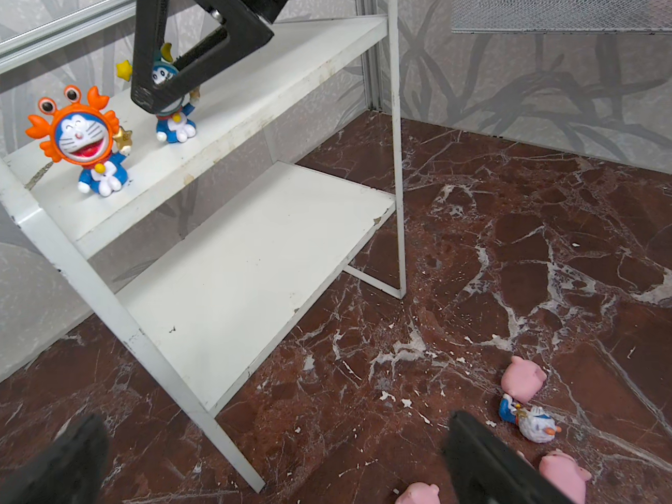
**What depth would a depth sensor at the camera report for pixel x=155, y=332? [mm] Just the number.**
323

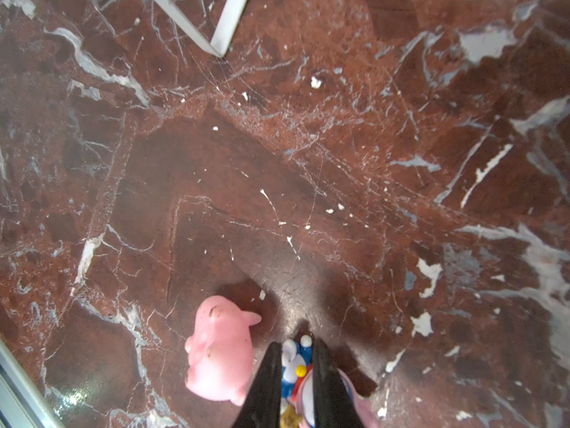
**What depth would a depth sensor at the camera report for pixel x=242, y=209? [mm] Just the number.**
144

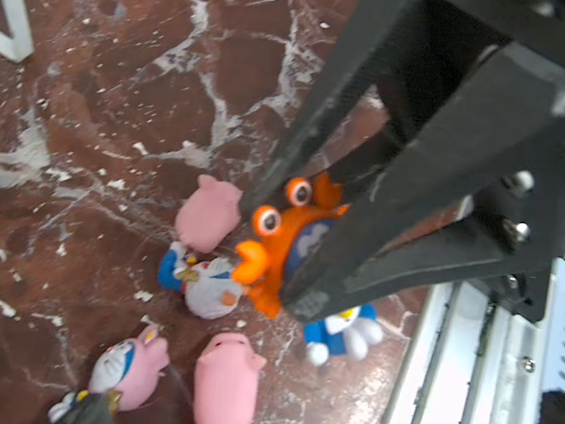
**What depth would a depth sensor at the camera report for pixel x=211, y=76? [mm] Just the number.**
334

